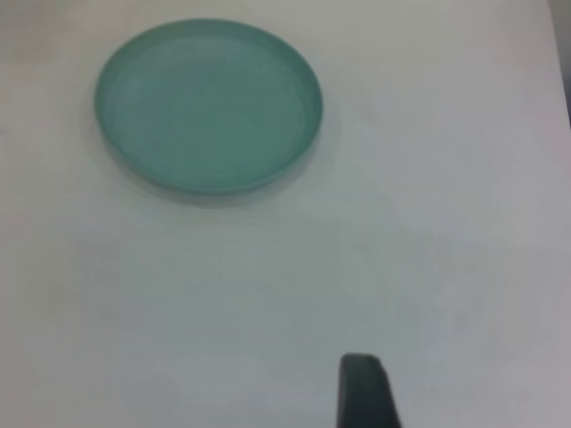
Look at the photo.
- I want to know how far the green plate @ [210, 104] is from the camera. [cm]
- 56.7 centimeters
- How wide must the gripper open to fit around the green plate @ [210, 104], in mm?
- 205 millimeters
